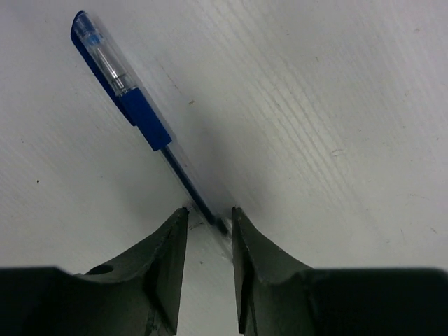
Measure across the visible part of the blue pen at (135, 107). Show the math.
True size ≈ 12.4 cm
Edges: (74, 18), (222, 233)
Size in the image = √((222 − 74)² + (233 − 18)²) = 261 px
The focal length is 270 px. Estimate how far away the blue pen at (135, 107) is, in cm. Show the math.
Depth = focal length × true size ÷ size in the image = 270 × 12.4 ÷ 261 = 12.8 cm
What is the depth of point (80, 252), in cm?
15.4
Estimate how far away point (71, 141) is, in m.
0.135
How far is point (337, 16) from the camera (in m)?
0.123
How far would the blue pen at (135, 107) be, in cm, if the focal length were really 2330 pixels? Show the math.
Depth = focal length × true size ÷ size in the image = 2330 × 12.4 ÷ 261 = 110.7 cm
